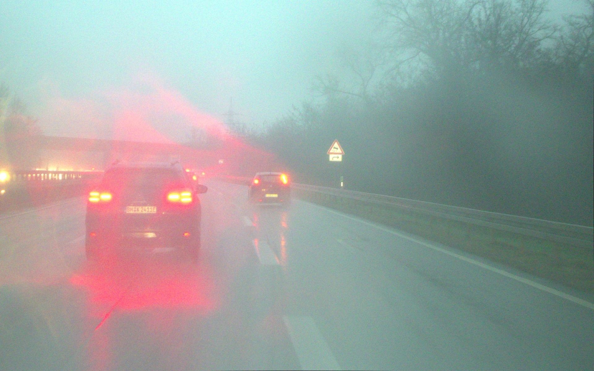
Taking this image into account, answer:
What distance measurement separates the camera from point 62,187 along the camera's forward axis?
1576cm

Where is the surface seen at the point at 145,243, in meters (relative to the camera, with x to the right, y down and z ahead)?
(-2.23, 0.91, 15.78)

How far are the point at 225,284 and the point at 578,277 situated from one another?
5.15 meters

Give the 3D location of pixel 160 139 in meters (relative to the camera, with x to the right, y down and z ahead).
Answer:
(-2.01, -0.62, 15.83)

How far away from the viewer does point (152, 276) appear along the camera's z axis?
15.8 m

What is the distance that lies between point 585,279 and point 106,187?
7.02m

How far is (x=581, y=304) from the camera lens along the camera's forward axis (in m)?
12.5

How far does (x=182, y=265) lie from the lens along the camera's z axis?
15.9 meters

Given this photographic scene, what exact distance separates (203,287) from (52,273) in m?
2.21

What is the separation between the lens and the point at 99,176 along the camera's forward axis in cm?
1593

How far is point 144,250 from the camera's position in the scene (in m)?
15.8

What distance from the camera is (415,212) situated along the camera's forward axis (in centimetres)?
5022

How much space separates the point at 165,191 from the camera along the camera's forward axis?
1588 centimetres

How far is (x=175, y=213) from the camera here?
15.9m

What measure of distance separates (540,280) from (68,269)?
690 centimetres

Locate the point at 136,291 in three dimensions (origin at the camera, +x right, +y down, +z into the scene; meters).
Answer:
(-2.36, 1.63, 15.81)

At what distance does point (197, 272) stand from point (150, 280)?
2.35 feet

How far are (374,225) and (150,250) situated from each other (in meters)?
35.1
